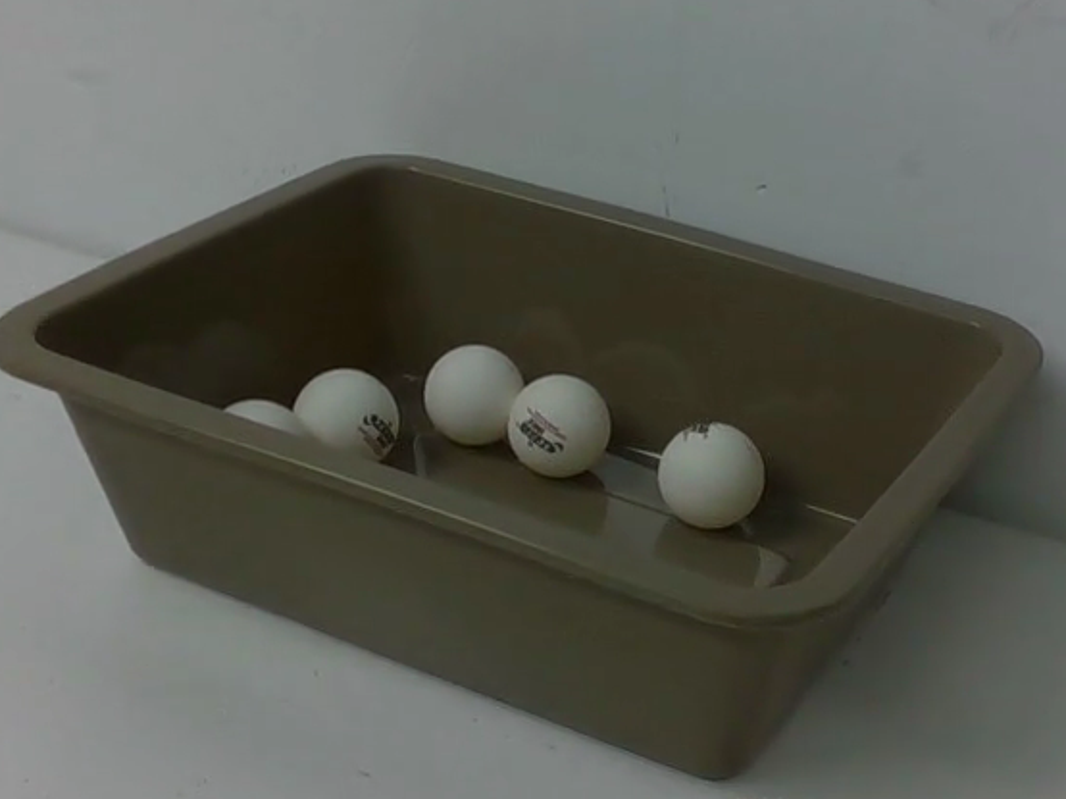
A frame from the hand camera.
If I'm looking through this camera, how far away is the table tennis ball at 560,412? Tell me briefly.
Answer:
Looking through the camera, the table tennis ball at 560,412 is about 67 centimetres away.
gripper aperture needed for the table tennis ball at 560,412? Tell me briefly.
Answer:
The table tennis ball at 560,412 has a width of 4 centimetres.
